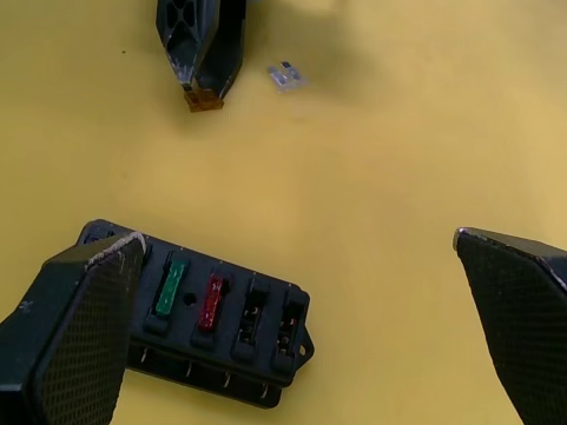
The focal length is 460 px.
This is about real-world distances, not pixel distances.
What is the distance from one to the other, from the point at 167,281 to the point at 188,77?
3.68 inches

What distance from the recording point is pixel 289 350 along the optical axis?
17.0 centimetres

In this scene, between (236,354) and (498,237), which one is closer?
(498,237)

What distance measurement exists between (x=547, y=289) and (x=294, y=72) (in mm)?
202

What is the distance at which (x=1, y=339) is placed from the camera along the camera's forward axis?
5.9cm

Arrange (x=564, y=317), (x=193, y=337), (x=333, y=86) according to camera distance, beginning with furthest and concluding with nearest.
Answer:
(x=333, y=86), (x=193, y=337), (x=564, y=317)

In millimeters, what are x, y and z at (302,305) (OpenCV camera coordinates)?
(7, 36, 177)

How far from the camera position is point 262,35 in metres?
0.254

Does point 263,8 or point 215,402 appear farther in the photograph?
point 263,8

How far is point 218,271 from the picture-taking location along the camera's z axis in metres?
0.173

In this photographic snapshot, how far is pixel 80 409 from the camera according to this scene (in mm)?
66

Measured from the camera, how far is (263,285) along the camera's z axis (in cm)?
17.4

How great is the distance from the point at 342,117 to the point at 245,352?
14.1cm

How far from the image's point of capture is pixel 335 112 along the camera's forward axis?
0.818ft

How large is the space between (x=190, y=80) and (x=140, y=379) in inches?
5.06

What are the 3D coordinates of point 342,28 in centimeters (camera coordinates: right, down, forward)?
(3.5, -11.0, 27.4)

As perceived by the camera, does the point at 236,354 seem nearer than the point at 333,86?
Yes

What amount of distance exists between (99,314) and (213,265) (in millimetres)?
102

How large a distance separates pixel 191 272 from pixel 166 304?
0.016 metres

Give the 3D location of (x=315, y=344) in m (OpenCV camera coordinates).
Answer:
(0.013, 0.057, 0.200)

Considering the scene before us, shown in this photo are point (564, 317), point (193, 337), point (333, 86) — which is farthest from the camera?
point (333, 86)

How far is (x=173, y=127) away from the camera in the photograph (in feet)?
0.725

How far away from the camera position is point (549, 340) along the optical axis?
7.4 cm
